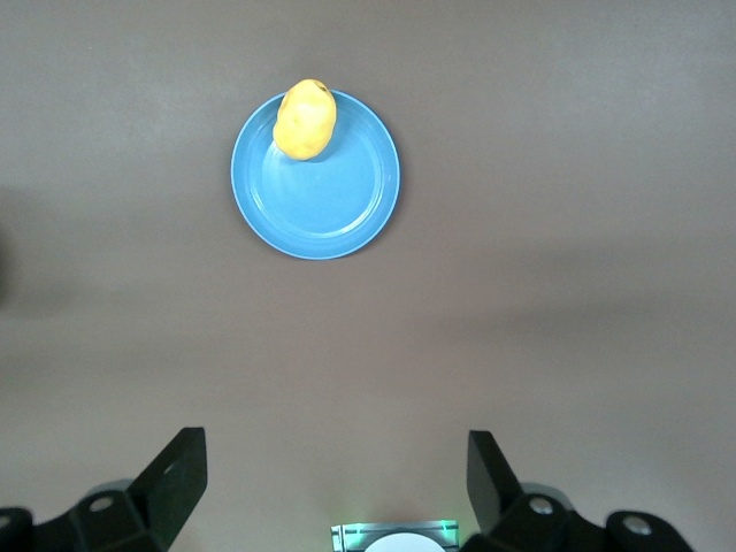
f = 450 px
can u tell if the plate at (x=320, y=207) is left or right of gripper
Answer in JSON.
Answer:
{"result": "left"}
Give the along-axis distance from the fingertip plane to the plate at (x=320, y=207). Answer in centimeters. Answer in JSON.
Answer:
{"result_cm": 40}
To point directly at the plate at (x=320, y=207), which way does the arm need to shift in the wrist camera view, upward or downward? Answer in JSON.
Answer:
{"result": "up"}
